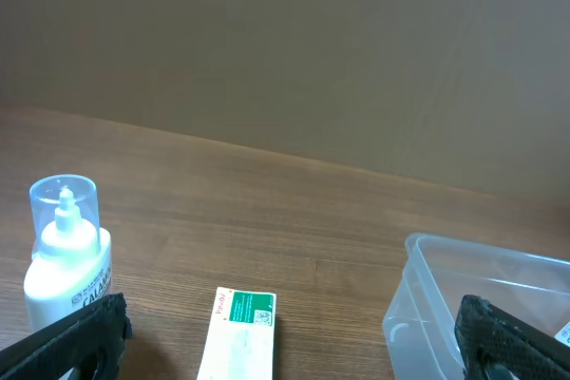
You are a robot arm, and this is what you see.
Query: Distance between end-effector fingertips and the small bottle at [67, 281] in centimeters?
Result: Around 15 cm.
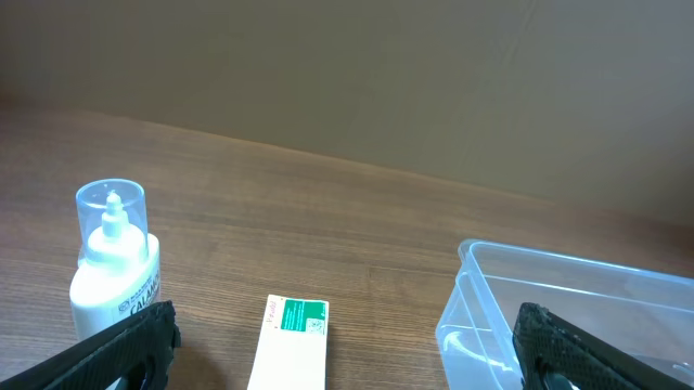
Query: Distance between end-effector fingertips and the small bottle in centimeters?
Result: Around 15 cm.
